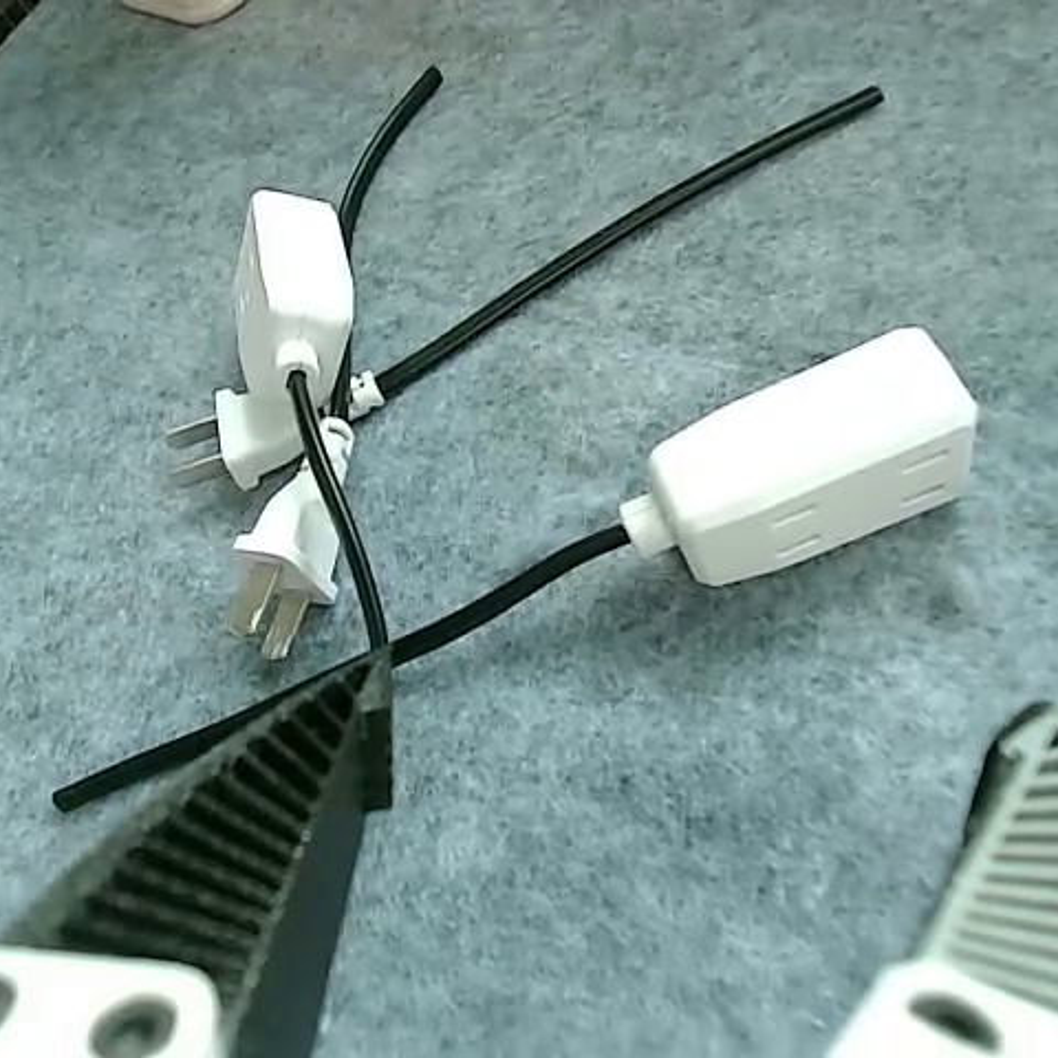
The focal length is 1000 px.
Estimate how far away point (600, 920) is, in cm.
15.8
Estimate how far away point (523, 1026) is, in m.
0.154
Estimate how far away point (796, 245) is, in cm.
20.9
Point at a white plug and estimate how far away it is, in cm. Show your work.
Location: (849, 446)
Edge pixels: (766, 389), (835, 545)
Size in pixels = sqrt((835 - 766)^2 + (545 - 389)^2) = 171 px
Actual size ≈ 2.8 cm
Depth = focal length * actual size / size in pixels = 1000 * 2.8 / 171 = 16.4 cm
